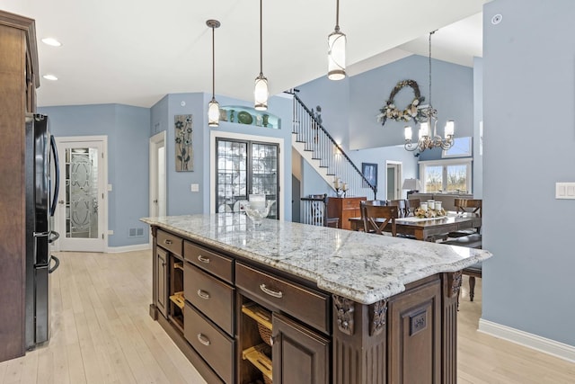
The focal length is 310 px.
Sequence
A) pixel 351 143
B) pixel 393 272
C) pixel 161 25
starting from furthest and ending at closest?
pixel 351 143 → pixel 161 25 → pixel 393 272

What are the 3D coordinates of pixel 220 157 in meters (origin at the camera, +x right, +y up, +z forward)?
(-1.11, 0.57, 5.20)

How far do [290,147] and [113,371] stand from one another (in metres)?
4.53

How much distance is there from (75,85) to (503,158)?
17.8 ft

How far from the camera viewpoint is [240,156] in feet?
17.7

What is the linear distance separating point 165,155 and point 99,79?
142cm

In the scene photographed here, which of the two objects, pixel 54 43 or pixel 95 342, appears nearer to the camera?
pixel 95 342

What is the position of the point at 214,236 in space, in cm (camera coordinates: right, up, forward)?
(-42, -26, 179)

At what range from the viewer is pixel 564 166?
84.1 inches

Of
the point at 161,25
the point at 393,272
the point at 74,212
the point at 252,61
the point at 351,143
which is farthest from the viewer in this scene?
the point at 351,143

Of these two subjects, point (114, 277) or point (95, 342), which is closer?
point (95, 342)

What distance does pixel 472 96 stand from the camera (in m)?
6.75

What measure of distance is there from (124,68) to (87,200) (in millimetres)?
2882

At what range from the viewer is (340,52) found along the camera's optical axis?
5.63 ft

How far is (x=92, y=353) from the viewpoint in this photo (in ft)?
7.52

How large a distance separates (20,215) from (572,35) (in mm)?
4001

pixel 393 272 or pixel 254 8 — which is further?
pixel 254 8

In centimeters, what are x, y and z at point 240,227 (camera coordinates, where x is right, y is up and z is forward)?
(-33, -25, 221)

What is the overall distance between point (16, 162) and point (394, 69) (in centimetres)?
829

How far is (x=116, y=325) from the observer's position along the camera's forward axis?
2738mm

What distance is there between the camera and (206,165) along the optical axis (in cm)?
501

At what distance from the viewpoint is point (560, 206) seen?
2.15 metres

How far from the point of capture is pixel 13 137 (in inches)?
87.2
